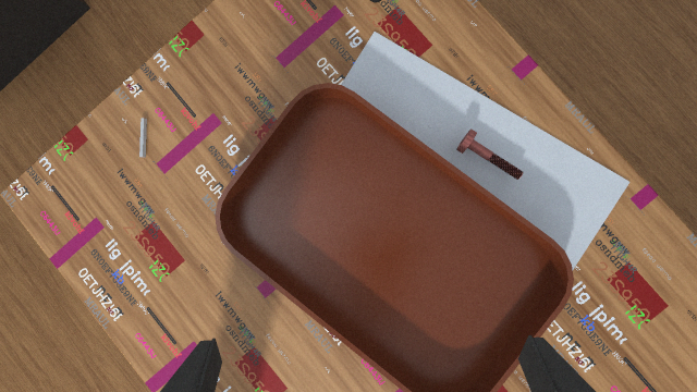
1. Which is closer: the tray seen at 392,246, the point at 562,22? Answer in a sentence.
The tray seen at 392,246 is closer to the camera.
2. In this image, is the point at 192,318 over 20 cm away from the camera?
yep
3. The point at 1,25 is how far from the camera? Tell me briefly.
97.7 cm.
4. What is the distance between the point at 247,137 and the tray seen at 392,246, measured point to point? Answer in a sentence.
It's about 18.8 cm.
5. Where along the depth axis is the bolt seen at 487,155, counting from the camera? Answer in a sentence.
It's about 38.0 cm away.
